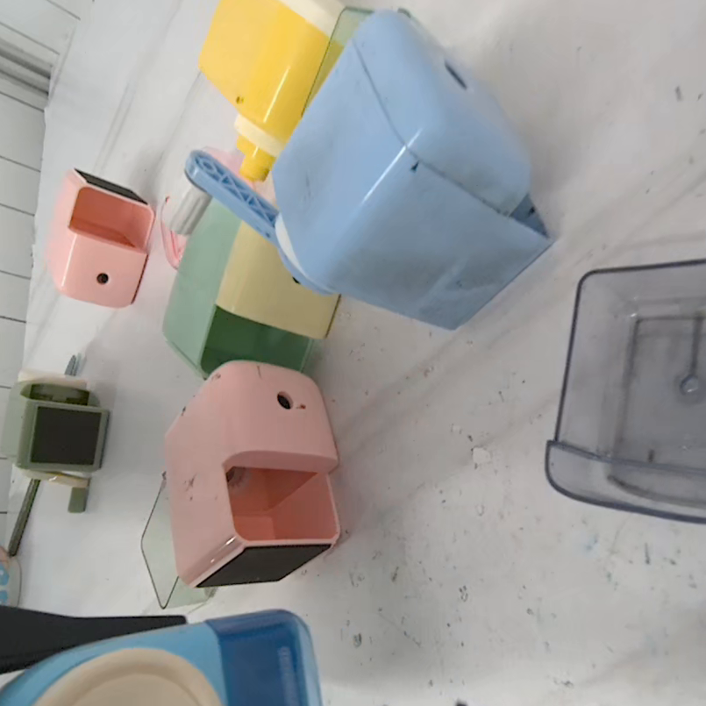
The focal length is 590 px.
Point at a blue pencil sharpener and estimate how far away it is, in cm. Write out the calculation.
Position in the image: (407, 228)
Endpoints: (309, 106), (503, 287)
Apparent span = √((503 - 309)² + (287 - 106)²) = 265 px
Physical span ≈ 8.4 cm
Depth = focal length × physical span / apparent span = 590 × 8.4 / 265 = 18.7 cm
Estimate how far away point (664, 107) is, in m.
0.19
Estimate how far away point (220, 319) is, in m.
0.26
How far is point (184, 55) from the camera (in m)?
0.45
